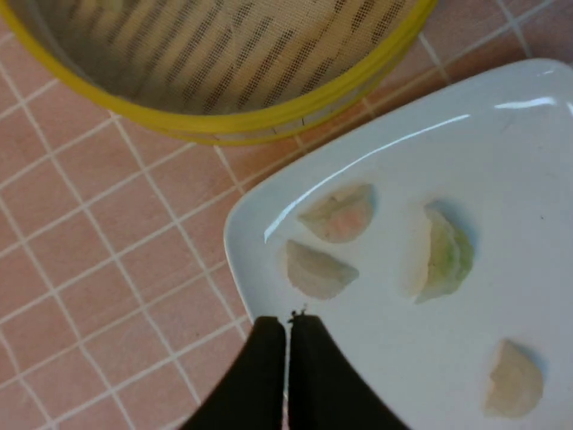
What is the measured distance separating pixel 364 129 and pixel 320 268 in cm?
8.9

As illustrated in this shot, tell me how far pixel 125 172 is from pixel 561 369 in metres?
0.299

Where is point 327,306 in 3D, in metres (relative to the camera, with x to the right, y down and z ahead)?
(0.026, 0.057, 0.339)

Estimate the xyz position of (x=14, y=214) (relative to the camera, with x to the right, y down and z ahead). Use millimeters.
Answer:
(-178, -1, 350)

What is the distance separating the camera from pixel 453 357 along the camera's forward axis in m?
0.338

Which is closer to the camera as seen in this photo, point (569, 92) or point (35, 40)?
point (35, 40)

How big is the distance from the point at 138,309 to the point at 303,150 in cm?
14.8

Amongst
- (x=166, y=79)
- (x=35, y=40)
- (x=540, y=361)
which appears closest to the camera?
(x=35, y=40)

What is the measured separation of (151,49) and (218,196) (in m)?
0.096

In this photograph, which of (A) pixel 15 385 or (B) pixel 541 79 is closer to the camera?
(B) pixel 541 79

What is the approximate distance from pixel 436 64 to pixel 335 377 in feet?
0.932

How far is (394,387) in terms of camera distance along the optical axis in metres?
0.340

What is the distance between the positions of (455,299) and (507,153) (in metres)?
0.094

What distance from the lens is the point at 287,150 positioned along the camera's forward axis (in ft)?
1.117

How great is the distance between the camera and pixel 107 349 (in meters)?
0.351

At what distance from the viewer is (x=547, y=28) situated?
0.328 meters

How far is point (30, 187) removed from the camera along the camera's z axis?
34.9cm

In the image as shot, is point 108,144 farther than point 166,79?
Yes

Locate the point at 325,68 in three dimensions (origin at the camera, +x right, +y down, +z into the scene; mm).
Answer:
(22, -83, 310)

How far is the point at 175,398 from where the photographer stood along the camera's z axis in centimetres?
35.1

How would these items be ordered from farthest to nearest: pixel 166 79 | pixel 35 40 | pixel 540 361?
pixel 540 361 → pixel 166 79 → pixel 35 40

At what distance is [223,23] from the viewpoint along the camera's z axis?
0.310m

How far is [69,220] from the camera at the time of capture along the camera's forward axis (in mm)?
349
